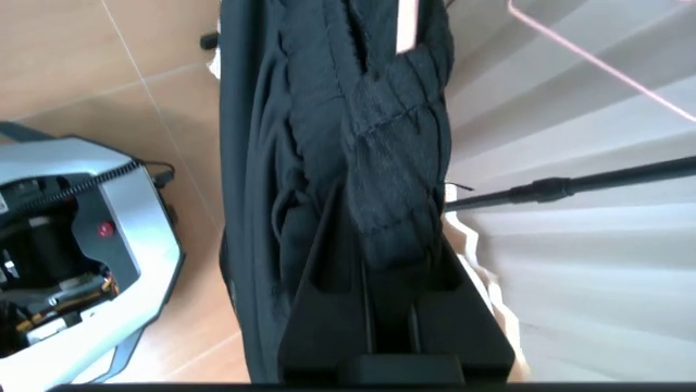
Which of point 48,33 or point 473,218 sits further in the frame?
point 473,218

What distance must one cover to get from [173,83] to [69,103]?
0.29 metres

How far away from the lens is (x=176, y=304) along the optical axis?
1.06m

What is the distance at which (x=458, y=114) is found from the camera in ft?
3.92

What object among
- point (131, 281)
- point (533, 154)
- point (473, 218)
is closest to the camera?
point (131, 281)

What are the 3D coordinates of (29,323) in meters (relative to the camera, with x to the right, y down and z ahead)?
(-0.724, 0.285, 0.789)

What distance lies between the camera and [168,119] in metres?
1.10

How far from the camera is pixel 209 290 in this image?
1.10m

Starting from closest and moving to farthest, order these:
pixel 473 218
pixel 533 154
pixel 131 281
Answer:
pixel 131 281 → pixel 533 154 → pixel 473 218

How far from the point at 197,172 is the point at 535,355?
4.930ft

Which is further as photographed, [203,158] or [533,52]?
[203,158]

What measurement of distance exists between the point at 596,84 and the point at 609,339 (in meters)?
0.79

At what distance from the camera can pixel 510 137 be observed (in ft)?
3.37

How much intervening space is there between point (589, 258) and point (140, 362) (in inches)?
52.63

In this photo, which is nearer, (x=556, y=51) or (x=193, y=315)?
(x=556, y=51)

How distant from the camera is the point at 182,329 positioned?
1.06 meters

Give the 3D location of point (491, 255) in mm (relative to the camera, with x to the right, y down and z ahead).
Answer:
(578, 221, 1369)

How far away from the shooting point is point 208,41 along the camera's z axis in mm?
1144

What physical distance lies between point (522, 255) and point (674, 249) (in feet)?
1.54

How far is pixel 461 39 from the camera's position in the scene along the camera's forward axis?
1.00 meters

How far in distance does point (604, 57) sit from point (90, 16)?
4.579ft

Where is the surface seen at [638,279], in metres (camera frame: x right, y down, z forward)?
(0.749, 0.202, 0.869)

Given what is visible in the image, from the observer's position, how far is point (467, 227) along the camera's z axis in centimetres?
143.4
